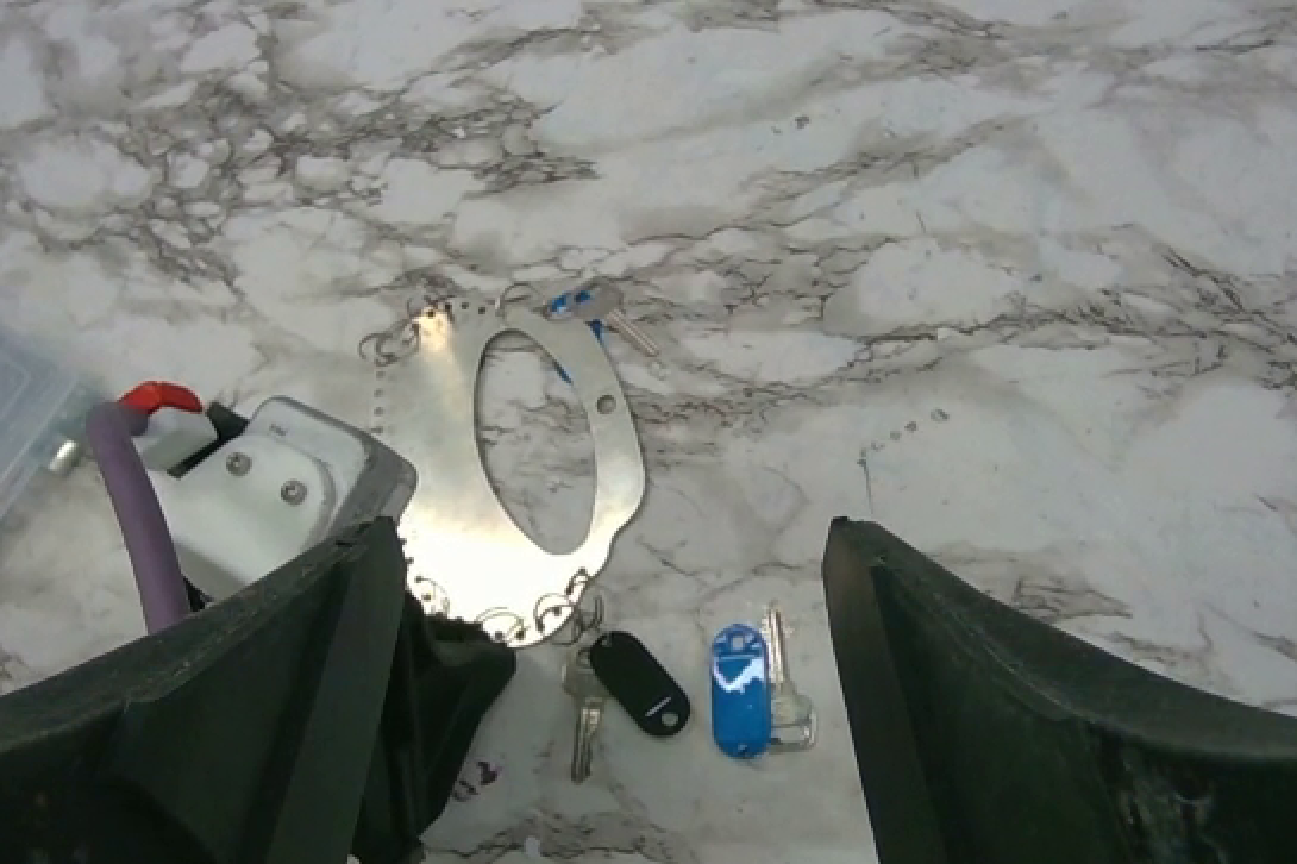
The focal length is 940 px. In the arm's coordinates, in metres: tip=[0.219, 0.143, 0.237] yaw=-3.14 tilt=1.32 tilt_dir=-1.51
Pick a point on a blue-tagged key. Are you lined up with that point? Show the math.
Blue-tagged key: pixel (741, 670)
Going straight down, the gripper lands at: (785, 731)
Gap right in the image ≈ -0.014 m
Gap up in the image ≈ 0.023 m
Image right, in the arm's axes = (cos(yaw), sin(yaw)) = (cos(-3.14), sin(-3.14)) = (-1.000, -0.002)
Image up, in the arm's axes = (-sin(yaw), cos(yaw)) = (0.002, -1.000)
Move = gap right · image right + gap up · image up = -0.014 · (-1.000, -0.002) + 0.023 · (0.002, -1.000) = (0.014, -0.023) m
New position = tip + move = (0.219, 0.143) + (0.014, -0.023) = (0.233, 0.120) m
Length of the move = √(0.014² + (-0.023)²) = 0.027 m
Lined up (within 0.02 m)? 0.027 ≥ 0.02, so no
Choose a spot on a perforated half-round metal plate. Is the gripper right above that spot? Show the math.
Perforated half-round metal plate: pixel (477, 572)
Going straight down, the gripper lands at: (785, 731)
Gap right in the image ≈ -0.127 m
Gap up in the image ≈ 0.071 m
Image right, in the arm's axes = (cos(yaw), sin(yaw)) = (cos(-3.14), sin(-3.14)) = (-1.000, -0.002)
Image up, in the arm's axes = (-sin(yaw), cos(yaw)) = (0.002, -1.000)
Move = gap right · image right + gap up · image up = -0.127 · (-1.000, -0.002) + 0.071 · (0.002, -1.000) = (0.127, -0.071) m
New position = tip + move = (0.219, 0.143) + (0.127, -0.071) = (0.346, 0.072) m
Length of the move = √(0.127² + (-0.071)²) = 0.145 m
Lined up (within 0.02 m)? 0.145 ≥ 0.02, so no
